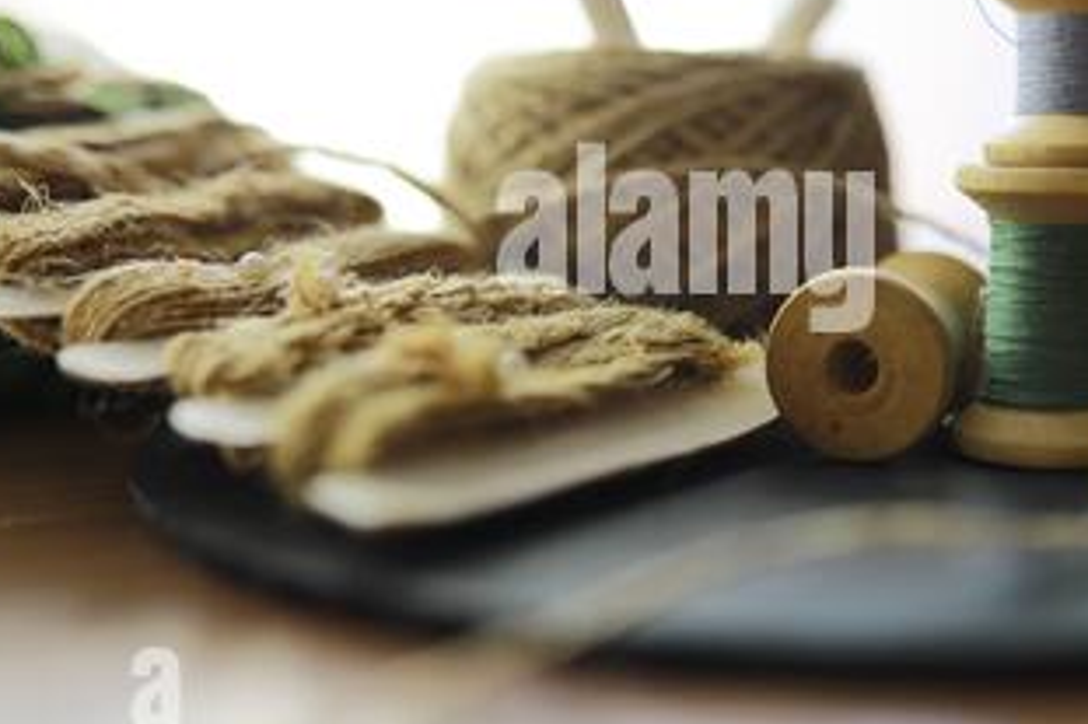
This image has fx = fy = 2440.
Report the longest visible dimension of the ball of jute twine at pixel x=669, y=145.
8.3 cm
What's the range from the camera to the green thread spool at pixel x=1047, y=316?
38.1 cm
